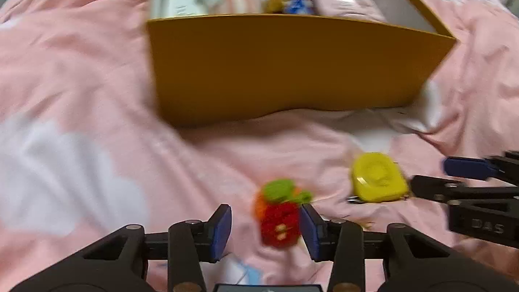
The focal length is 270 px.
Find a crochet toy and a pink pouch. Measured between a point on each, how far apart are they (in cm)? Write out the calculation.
Crochet toy: at (277, 204), depth ≈ 19.2 cm
Pink pouch: at (334, 0), depth ≈ 31.5 cm
Difference across the image ≈ 24.7 cm
Depth difference = 31.5 - 19.2 = 12.3 cm
Straight-line distance = √(difference across the image² + depth difference²) = √(24.7² + 12.3²) = 27.6 cm
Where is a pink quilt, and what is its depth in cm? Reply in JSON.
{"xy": [77, 157], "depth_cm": 14.5}
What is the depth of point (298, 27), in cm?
17.7
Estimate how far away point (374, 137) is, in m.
0.289
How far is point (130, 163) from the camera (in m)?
0.169
